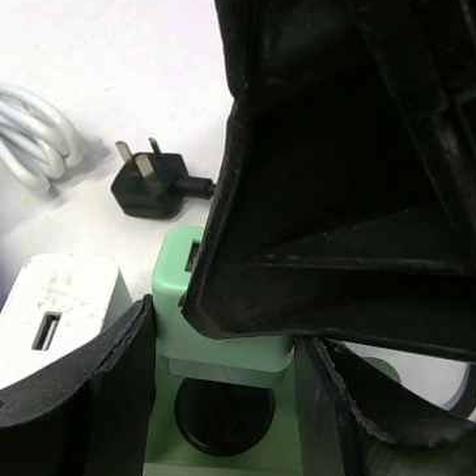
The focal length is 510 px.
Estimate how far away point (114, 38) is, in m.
0.39
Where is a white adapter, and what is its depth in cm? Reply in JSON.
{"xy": [66, 296], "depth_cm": 15.1}
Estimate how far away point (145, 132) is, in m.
0.32
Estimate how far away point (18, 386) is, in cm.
8.7
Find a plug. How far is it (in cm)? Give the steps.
Location: (151, 187)
Opposite edges: (115, 177), (205, 177)
Size in pixels = 205 - 115 = 90 px
Physical size ≈ 5.0 cm
Depth = focal length * physical size / size in pixels = 510 * 5.0 / 90 = 28.3 cm
